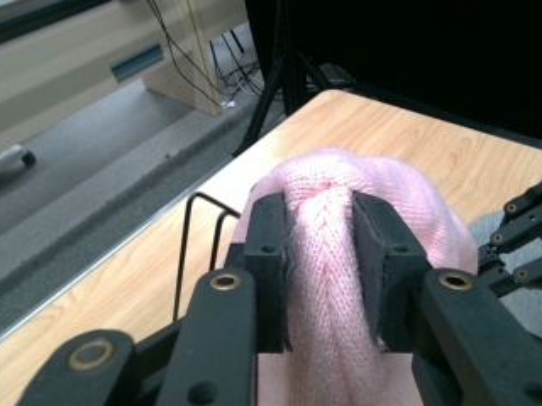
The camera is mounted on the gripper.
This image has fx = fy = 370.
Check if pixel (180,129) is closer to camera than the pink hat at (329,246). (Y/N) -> N
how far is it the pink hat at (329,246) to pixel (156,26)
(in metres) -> It comes to 1.48 m.
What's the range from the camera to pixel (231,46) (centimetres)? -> The depth is 219 cm.
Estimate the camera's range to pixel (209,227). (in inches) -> It's roughly 17 in from the lens.
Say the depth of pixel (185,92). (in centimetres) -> Looks like 173 cm.
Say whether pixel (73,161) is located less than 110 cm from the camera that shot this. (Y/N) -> N
